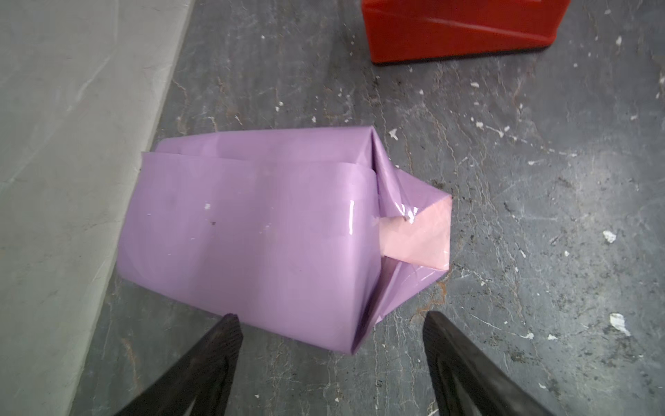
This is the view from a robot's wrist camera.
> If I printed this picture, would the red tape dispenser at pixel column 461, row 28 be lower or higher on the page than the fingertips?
higher
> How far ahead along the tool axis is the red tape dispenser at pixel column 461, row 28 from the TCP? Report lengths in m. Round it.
0.17
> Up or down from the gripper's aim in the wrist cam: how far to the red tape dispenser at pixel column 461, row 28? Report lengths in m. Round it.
up by 0.12
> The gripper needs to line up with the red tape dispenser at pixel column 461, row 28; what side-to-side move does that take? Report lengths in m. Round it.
right by 0.11
